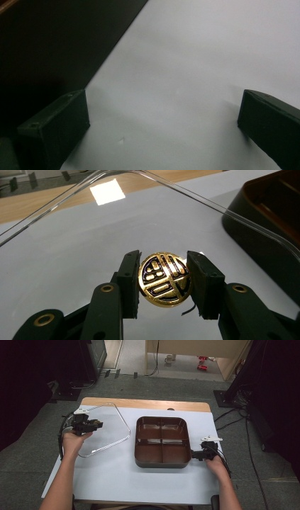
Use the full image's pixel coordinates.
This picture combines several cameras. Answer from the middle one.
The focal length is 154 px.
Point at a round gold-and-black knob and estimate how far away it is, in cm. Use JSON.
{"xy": [164, 279], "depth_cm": 9.1}
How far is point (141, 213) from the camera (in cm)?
26.4
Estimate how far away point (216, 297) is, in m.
0.076
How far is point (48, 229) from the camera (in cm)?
22.6
